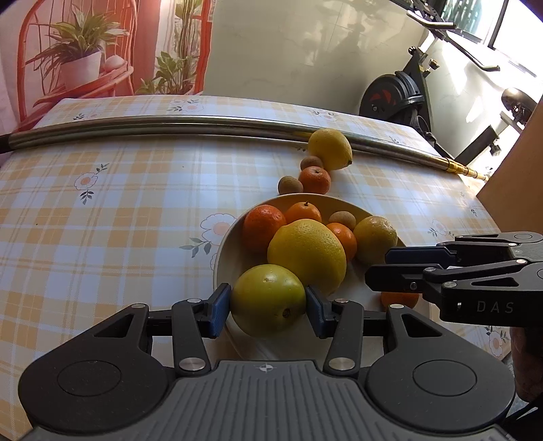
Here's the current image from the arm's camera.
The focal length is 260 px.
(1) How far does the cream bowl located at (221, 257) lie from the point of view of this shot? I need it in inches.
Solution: around 7.3 in
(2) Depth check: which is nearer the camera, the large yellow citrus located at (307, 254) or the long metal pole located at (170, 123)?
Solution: the large yellow citrus
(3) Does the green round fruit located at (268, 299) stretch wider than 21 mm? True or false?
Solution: true
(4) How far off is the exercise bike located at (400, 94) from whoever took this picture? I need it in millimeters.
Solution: around 1026 mm
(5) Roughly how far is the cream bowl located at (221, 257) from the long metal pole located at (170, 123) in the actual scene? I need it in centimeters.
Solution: around 22.9 cm
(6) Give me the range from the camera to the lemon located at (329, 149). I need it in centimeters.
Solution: around 31.0 cm
